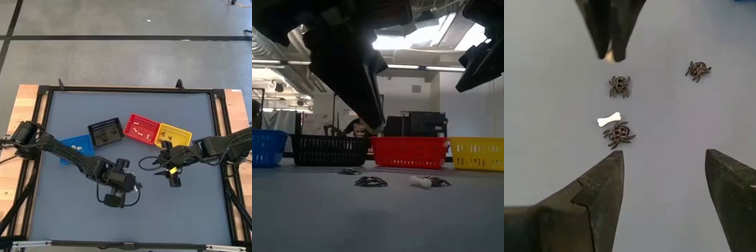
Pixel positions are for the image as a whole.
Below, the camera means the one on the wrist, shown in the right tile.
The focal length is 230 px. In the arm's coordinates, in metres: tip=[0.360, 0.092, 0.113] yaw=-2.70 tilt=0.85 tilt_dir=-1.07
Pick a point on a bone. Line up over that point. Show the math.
Bone: at (608, 120)
Where the gripper would land: (662, 203)
Offset right in the image ≈ -0.055 m
Offset up in the image ≈ 0.085 m
Image right, in the arm's axes = (cos(yaw), sin(yaw)) = (cos(-2.70), sin(-2.70)) = (-0.904, -0.427)
Image up, in the arm's axes = (-sin(yaw), cos(yaw)) = (0.427, -0.904)
Move = offset right * image right + offset up * image up = -0.055 * (-0.904, -0.427) + 0.085 * (0.427, -0.904) = (0.086, -0.053) m
New position = tip + move = (0.360, 0.092) + (0.086, -0.053) = (0.446, 0.039) m
Length of the move = sqrt(0.086^2 + (-0.053)^2) = 0.101 m
Lined up to begin with (within 0.02 m)? 0.101 >= 0.02, so no
